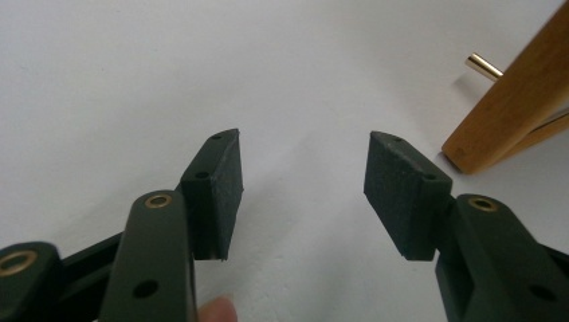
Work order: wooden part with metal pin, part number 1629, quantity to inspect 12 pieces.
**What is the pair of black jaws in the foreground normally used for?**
Grasping and holding objects

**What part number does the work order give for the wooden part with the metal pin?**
The work order gives part number 1629.

**Is pixel (307, 236) set back farther from the camera than the brass pin at (485, 65)? Yes or no?**
No.

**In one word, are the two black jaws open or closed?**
Open

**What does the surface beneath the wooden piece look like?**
Plain and whitish

**Range to pixel (451, 297) (centimeters)?**
6.2 centimeters.

**Tell me which of pixel (440, 309) and pixel (333, 58) sits nearer to the lens.**
Pixel (440, 309).

**Quick one: depth of pixel (148, 73) (centimeters)?**
15.3 centimeters.

